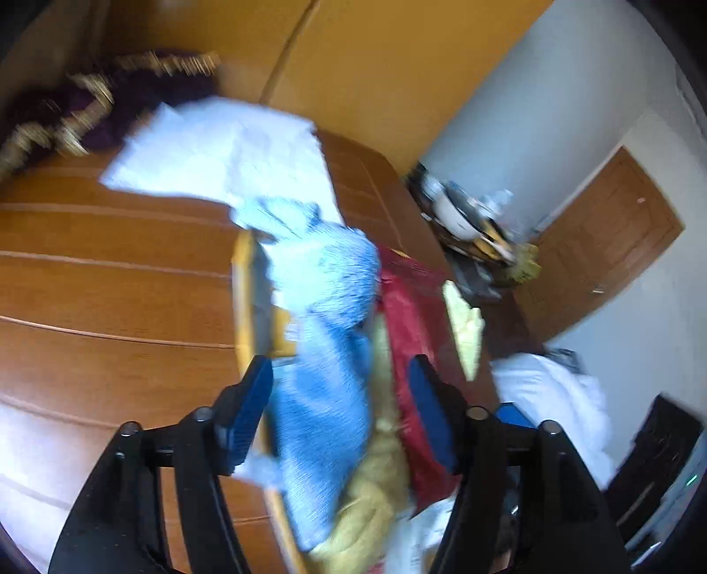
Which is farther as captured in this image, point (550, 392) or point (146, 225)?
point (550, 392)

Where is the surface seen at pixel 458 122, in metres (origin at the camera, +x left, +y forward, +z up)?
(-0.632, 1.145, 0.887)

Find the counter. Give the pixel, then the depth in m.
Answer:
[111, 309], 0.151 m

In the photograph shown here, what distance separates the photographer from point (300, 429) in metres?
0.118

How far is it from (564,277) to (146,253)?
9.245ft

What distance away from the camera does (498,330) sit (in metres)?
1.862

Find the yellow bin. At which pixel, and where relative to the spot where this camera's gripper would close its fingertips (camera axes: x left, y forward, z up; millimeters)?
(243, 309), offset (58, 27, 23)

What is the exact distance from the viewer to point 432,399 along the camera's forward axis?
0.087 meters

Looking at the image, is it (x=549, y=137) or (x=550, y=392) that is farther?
(x=549, y=137)

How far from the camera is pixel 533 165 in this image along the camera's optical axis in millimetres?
1416

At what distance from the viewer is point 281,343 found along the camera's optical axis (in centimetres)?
18.2

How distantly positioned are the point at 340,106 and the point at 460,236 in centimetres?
79.8

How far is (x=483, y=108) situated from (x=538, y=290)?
184.4cm

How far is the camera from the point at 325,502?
9.9cm

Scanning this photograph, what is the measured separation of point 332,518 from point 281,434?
0.051 meters

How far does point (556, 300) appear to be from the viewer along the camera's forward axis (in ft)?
6.439

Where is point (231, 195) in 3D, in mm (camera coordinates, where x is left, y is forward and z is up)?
(120, 273, 104)

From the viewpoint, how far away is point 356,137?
56.8cm
